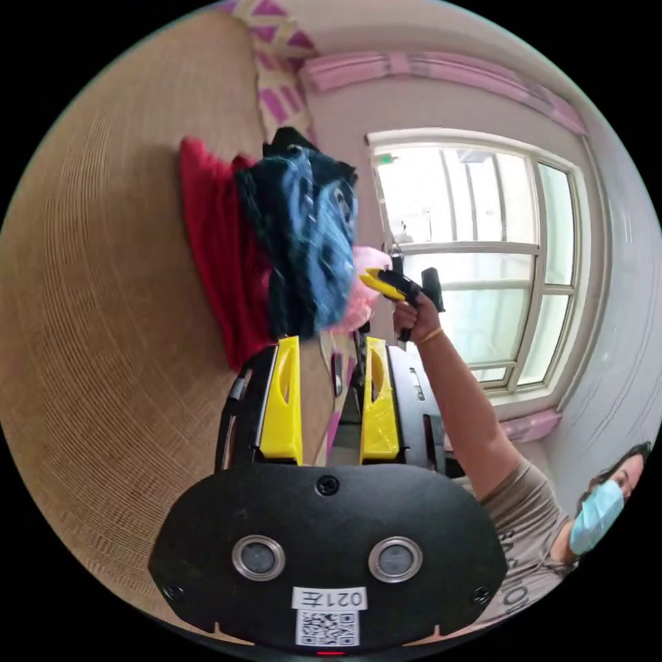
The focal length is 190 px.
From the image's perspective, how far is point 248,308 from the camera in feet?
0.82

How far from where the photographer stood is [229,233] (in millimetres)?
215

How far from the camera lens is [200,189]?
0.17 meters
